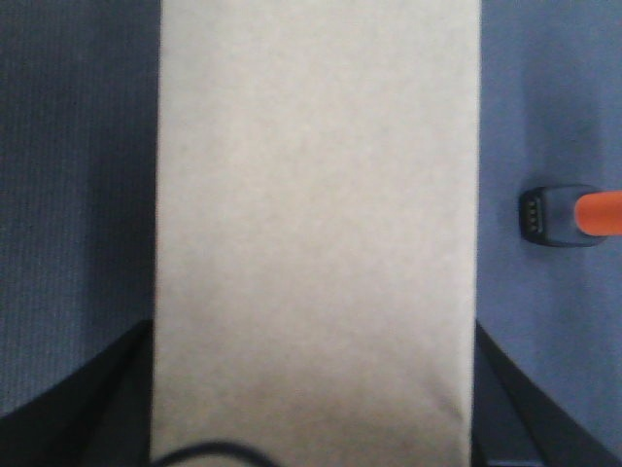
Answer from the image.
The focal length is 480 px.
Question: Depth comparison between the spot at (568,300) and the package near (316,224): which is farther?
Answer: The spot at (568,300)

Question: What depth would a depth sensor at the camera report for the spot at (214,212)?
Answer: 3.0 inches

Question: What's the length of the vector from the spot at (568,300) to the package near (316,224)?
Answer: 10.6 inches

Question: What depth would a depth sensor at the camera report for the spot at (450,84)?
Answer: 3.1 inches

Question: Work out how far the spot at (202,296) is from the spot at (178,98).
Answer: 1.3 inches

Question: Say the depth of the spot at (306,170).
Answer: 3.1 inches

